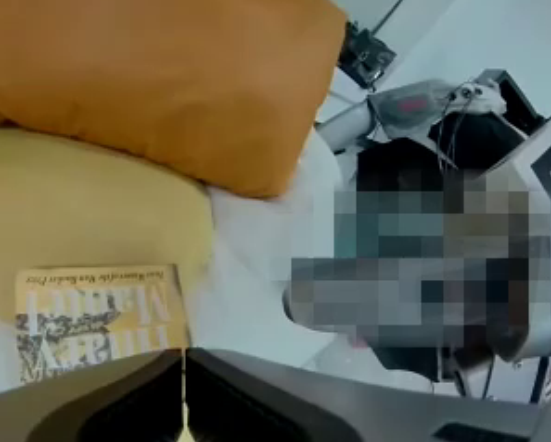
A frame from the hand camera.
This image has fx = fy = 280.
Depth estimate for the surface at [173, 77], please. 266 mm
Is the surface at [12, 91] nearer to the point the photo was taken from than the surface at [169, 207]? yes
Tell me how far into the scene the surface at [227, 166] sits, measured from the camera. 371 mm
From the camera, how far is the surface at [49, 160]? 257 mm
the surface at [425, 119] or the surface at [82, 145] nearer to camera the surface at [82, 145]
